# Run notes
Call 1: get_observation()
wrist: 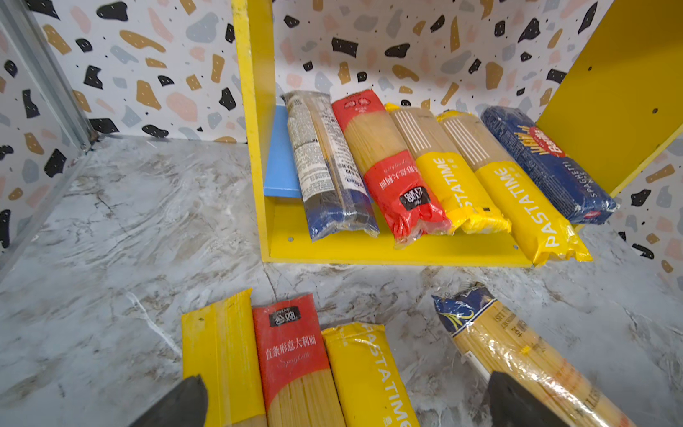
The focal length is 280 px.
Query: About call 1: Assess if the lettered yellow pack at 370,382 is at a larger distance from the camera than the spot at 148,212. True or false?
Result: false
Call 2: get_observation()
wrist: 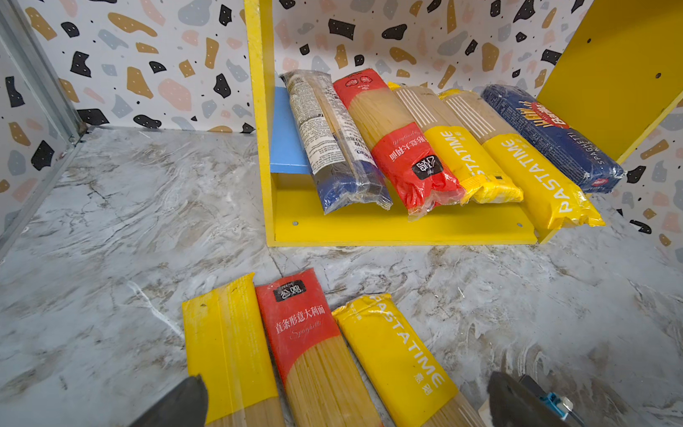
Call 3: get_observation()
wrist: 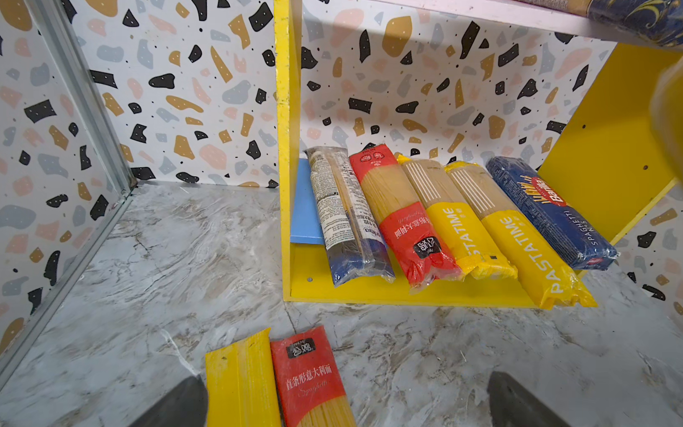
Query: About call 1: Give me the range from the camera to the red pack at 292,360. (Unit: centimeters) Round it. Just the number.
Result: 32
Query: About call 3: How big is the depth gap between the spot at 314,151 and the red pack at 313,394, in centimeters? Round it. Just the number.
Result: 16
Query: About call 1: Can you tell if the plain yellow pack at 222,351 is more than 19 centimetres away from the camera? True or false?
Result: true
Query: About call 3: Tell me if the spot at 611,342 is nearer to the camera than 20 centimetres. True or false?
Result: false
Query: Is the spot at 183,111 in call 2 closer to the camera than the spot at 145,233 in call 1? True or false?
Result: false
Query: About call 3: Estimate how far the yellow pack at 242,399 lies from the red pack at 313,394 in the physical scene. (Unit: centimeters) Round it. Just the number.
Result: 9
